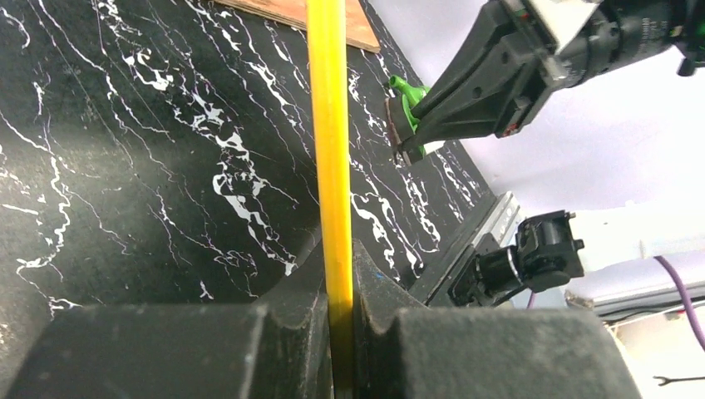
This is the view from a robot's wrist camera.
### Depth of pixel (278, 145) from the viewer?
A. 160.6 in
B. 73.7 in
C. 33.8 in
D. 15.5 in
D

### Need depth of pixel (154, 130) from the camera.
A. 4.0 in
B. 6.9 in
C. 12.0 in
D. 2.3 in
C

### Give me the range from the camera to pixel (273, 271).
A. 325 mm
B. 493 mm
A

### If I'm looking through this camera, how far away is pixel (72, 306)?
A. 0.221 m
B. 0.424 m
A

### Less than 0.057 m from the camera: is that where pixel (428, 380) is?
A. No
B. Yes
B

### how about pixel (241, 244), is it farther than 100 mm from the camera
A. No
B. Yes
B

